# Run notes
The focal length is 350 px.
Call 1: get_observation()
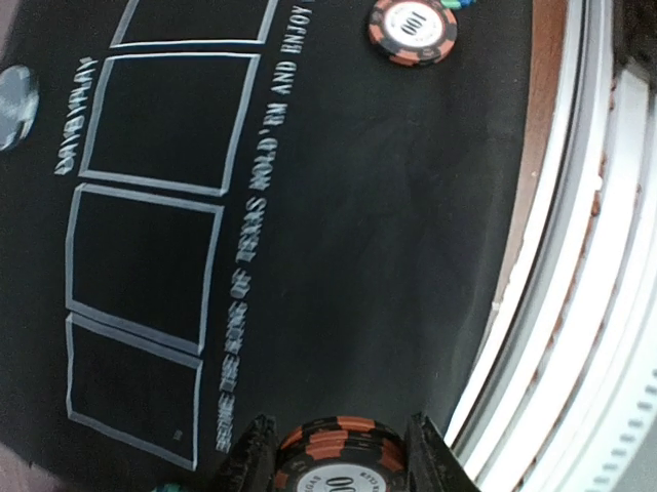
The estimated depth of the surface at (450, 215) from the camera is 14.1 cm.
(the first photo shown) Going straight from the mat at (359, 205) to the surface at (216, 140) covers 7.4 cm.
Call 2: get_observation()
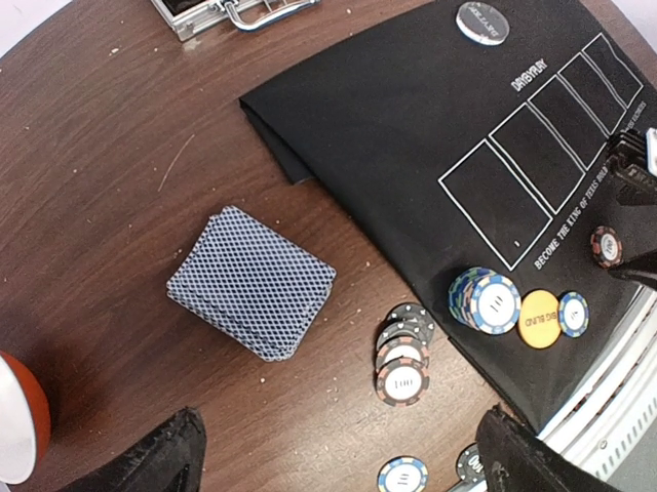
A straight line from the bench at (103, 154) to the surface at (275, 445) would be 28.5 cm long.
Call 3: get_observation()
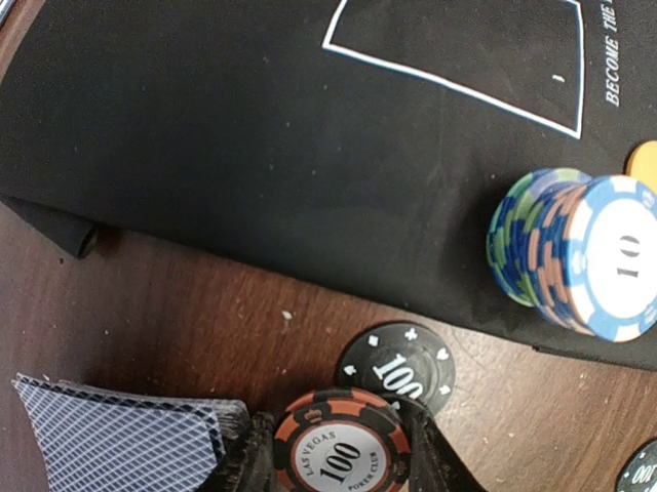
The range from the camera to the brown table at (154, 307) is 10.9 cm.
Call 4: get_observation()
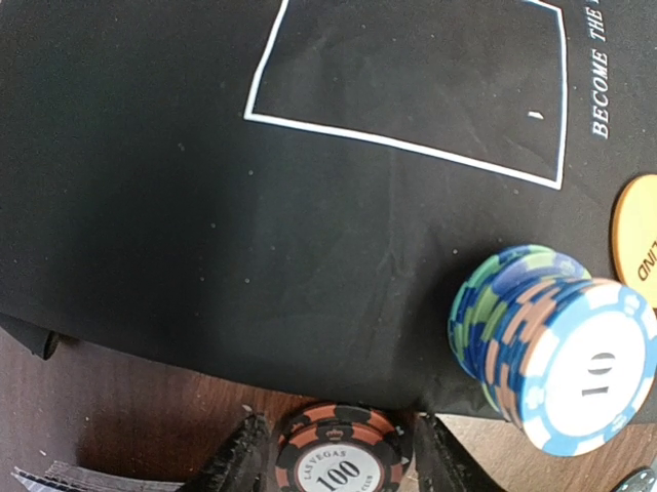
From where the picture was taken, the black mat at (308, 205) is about 9.0 cm away.
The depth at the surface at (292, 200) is 9.0 cm.
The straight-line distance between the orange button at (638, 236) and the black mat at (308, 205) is 11.1 cm.
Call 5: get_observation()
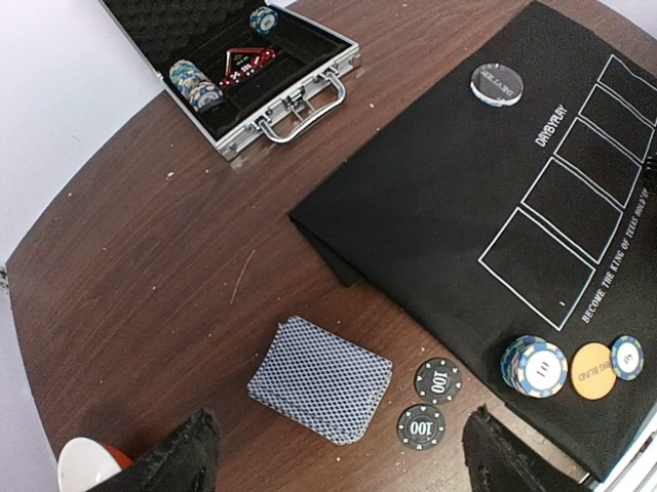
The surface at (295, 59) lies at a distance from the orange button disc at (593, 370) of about 46.8 cm.
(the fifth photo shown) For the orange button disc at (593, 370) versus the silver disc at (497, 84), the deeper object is the silver disc.
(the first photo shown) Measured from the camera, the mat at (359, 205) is 14.6 cm away.
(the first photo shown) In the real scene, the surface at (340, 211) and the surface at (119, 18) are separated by 18.2 cm, point to point.
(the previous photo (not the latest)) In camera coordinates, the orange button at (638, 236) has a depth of 8.7 cm.
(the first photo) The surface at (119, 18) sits 14.5 cm from the camera.
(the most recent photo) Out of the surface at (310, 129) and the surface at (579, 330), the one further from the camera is the surface at (310, 129).
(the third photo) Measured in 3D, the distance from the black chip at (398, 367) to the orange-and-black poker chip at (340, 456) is 3.4 cm.
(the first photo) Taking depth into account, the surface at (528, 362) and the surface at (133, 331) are 20.3 cm apart.
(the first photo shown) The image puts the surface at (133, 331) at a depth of 15.8 cm.
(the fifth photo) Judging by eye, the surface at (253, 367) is 28.7 cm from the camera.
